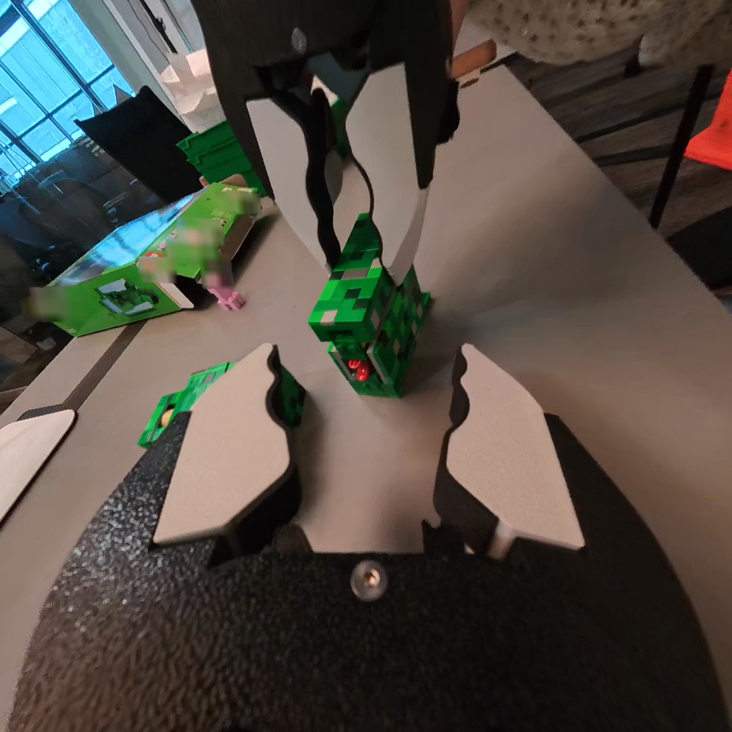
Pixel (726, 204) lies at roughly 1082 millimeters from the camera.
Pixel (686, 137) lies at roughly 769 millimeters from the camera.
Of the two, pixel (159, 389) and pixel (252, 363), the farther is pixel (159, 389).
